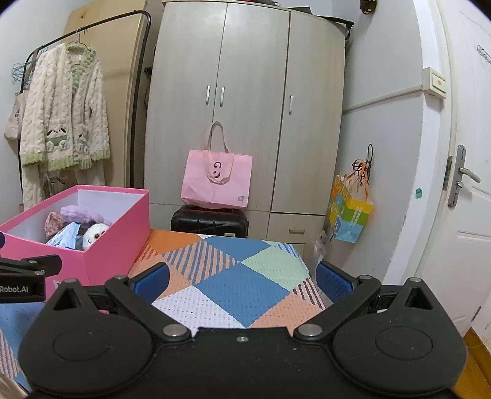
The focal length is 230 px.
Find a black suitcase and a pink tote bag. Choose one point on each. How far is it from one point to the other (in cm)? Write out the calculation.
Black suitcase: at (190, 219), depth ≈ 101.7 cm
Pink tote bag: at (217, 179), depth ≈ 105.9 cm
Difference in the image plane ≈ 22.1 cm
Depth difference = 105.9 - 101.7 = 4.2 cm
Straight-line distance = √(difference in the image plane² + depth difference²) = √(22.1² + 4.2²) = 22.5 cm
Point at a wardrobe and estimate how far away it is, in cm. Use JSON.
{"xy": [261, 69], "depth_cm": 101.2}
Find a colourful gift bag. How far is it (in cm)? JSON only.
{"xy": [350, 204], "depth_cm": 82.5}
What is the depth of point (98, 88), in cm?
91.9
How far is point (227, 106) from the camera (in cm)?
106.3
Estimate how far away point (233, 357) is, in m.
0.047
